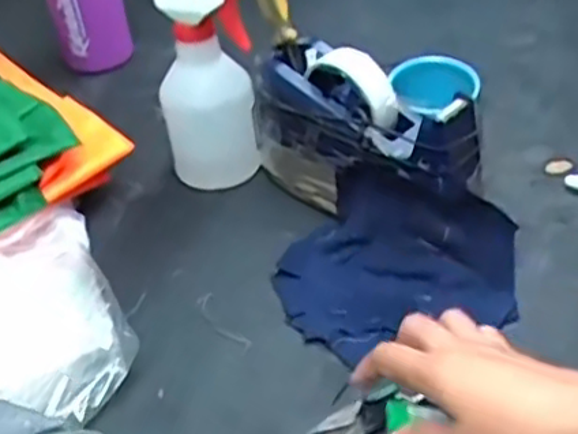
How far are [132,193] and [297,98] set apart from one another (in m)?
0.186

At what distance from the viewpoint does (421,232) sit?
582mm

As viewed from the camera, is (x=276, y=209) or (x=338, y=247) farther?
(x=276, y=209)

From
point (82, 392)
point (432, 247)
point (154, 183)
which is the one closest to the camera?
point (82, 392)

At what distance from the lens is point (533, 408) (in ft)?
1.253

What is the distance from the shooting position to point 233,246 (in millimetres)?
644

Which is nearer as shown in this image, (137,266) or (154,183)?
(137,266)

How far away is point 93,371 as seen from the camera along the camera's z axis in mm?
527

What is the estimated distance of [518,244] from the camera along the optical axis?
613mm

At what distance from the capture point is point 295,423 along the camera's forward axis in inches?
19.84

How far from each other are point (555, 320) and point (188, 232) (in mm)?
301

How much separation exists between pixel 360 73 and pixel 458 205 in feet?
0.411

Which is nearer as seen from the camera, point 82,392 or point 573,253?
point 82,392

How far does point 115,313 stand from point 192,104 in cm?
18.9

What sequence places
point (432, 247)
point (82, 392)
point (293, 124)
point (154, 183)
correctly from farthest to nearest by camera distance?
point (154, 183) → point (293, 124) → point (432, 247) → point (82, 392)

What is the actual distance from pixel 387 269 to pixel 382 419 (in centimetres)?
13.4

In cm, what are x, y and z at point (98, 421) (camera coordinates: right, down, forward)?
(-12.6, 13.5, 52.2)

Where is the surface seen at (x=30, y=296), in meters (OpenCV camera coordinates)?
(-0.197, 0.061, 0.603)

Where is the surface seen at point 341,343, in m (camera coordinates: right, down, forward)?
(0.036, 0.087, 0.547)

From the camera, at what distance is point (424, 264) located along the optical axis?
580 mm

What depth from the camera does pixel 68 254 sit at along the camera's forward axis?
63.0 cm

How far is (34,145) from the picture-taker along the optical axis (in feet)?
2.051

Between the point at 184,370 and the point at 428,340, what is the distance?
188 millimetres
